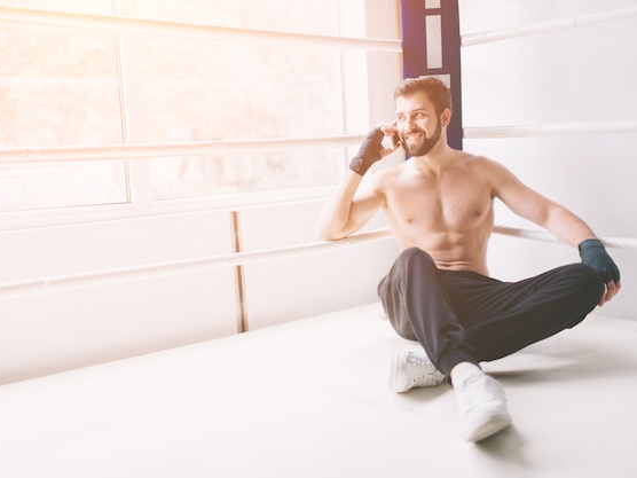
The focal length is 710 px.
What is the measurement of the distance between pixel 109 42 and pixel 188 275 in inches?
30.7

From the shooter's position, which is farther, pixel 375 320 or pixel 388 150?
pixel 375 320

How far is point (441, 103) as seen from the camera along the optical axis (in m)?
2.00

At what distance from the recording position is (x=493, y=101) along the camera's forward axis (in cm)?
258

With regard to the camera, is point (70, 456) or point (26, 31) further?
point (26, 31)

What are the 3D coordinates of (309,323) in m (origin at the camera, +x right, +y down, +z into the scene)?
(-0.03, 0.29, 2.43)

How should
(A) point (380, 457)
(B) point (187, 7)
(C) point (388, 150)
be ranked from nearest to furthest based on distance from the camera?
(A) point (380, 457) < (C) point (388, 150) < (B) point (187, 7)

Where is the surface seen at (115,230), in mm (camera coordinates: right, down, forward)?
(-617, -24, 2139)

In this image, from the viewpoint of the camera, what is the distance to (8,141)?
6.80 feet

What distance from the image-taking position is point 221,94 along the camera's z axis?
253 centimetres

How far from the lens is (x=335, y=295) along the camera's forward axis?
2.65 meters

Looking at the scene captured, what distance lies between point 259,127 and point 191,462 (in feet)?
5.24

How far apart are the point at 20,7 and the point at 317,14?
60.3 inches

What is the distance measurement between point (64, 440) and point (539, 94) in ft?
6.10

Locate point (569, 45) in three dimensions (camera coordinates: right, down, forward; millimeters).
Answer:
(827, -637, 2328)

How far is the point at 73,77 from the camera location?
217cm

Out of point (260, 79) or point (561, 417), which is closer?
point (561, 417)

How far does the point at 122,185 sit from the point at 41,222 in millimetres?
313

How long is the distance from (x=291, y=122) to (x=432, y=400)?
1485 mm

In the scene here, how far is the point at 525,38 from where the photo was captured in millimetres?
2458

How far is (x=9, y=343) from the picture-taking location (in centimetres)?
195

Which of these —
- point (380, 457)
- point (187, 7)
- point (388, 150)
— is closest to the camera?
point (380, 457)

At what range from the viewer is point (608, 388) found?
157 cm
